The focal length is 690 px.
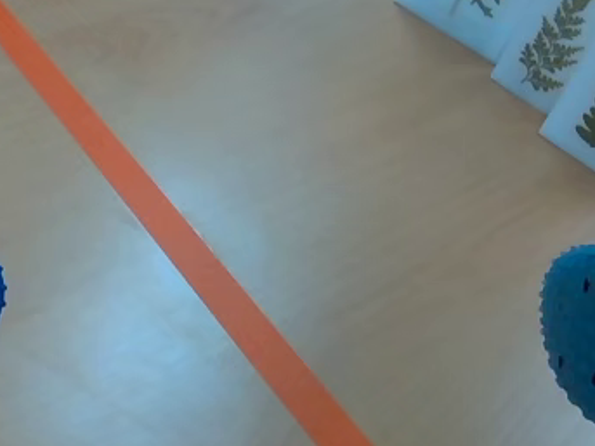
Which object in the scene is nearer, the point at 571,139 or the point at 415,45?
the point at 571,139

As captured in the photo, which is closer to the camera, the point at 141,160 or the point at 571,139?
the point at 141,160

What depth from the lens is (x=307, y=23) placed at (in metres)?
0.42

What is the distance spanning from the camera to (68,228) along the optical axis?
0.994 ft

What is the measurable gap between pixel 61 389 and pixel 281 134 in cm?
17.5

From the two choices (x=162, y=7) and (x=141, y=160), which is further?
(x=162, y=7)

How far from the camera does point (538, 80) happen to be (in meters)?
0.41

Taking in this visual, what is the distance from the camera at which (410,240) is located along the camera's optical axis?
13.31 inches

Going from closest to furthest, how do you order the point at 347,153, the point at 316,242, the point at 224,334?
1. the point at 224,334
2. the point at 316,242
3. the point at 347,153

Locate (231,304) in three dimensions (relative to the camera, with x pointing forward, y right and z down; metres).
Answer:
(0.298, -0.029, 0.036)

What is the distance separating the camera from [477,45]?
43.7 cm

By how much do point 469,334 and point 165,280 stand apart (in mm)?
138

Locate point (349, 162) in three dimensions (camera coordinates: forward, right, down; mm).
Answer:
(361, 26, -31)

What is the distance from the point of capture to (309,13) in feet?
1.40

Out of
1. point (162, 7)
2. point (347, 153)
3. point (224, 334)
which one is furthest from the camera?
point (162, 7)

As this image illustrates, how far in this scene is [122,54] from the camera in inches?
14.78

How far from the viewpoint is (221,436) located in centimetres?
26.2

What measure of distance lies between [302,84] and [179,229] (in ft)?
0.41

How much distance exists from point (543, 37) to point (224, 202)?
8.21 inches

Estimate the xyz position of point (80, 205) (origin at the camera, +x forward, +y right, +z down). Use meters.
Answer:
(0.311, -0.102, -0.008)

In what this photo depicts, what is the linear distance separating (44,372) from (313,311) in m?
0.12

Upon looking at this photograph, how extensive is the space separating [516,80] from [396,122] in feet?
0.28

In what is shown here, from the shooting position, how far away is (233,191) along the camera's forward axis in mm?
334
